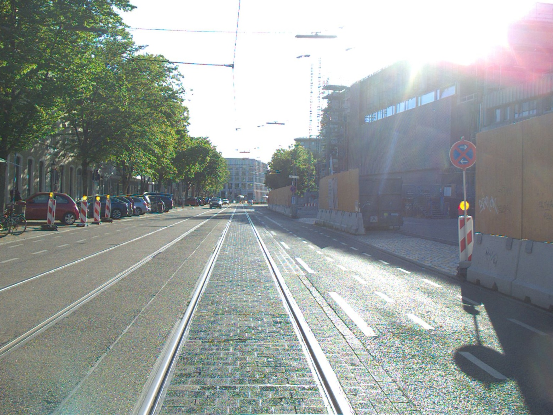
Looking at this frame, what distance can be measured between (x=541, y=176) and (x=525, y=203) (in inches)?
27.1

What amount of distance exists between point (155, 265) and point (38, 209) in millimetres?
17576

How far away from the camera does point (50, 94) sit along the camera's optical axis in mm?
24969

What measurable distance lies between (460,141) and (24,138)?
17631mm

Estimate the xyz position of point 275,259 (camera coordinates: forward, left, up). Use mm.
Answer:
(14757, 42, -1281)

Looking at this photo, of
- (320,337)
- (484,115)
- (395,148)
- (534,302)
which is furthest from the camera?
(395,148)

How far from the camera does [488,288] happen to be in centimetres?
1135

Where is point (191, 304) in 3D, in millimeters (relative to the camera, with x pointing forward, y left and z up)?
(8265, 1231, -1337)

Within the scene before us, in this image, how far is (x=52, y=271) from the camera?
11.1 meters

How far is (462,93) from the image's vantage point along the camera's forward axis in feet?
237

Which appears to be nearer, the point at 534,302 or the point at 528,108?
the point at 534,302

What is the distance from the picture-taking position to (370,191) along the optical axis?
1197 inches

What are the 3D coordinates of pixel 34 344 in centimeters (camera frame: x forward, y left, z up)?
(570, 243, -131)

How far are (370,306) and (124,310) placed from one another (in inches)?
140

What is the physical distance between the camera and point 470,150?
500 inches

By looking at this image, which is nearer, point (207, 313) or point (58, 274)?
point (207, 313)

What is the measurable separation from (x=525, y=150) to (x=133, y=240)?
13.1m

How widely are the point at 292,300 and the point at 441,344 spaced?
9.87ft

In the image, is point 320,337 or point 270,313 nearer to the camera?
point 320,337

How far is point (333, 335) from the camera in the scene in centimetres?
659

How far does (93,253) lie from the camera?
48.6 feet

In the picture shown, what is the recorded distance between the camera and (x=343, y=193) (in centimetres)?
3131

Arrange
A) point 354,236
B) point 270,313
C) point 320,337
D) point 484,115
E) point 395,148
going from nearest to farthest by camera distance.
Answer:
point 320,337
point 270,313
point 354,236
point 484,115
point 395,148
